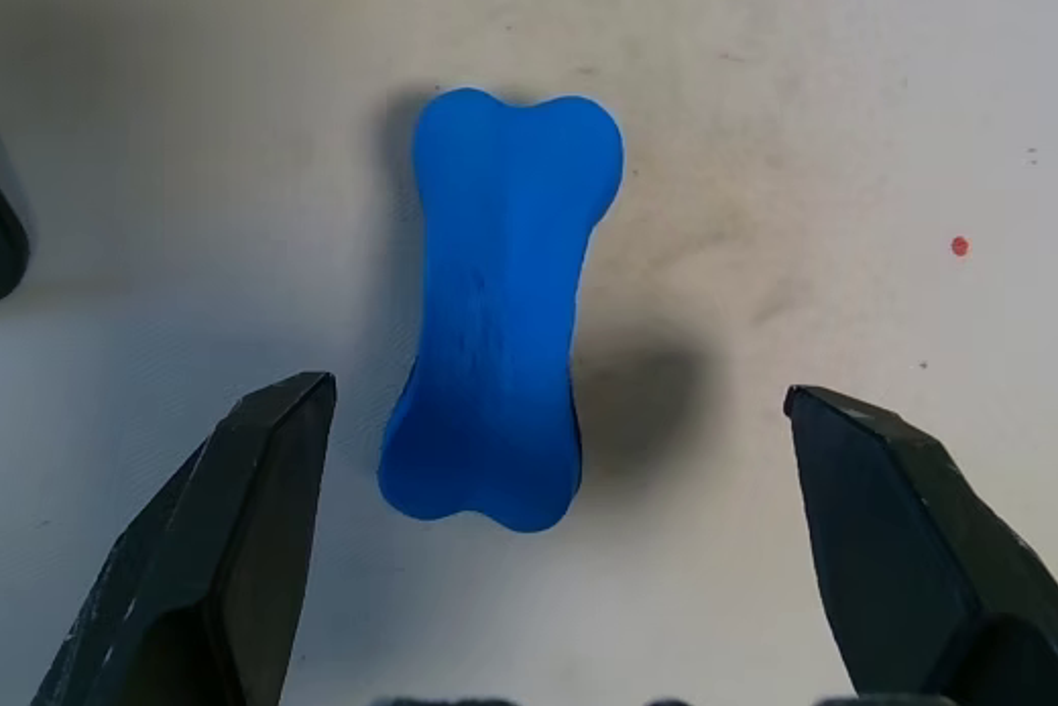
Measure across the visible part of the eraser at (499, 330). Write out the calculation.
Real size ≈ 6.5 cm
Edges: (480, 513), (523, 104)
Apparent size = √((523 − 480)² + (513 − 104)²) = 411 px
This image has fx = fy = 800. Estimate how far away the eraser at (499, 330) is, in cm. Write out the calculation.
Distance from the camera = focal length × real size / apparent size = 800 × 6.5 / 411 = 12.7 cm
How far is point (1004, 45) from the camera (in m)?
0.14
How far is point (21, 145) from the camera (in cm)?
13.9
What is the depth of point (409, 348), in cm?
14.4
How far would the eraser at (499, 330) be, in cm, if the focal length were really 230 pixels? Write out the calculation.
Distance from the camera = focal length × real size / apparent size = 230 × 6.5 / 411 = 3.6 cm
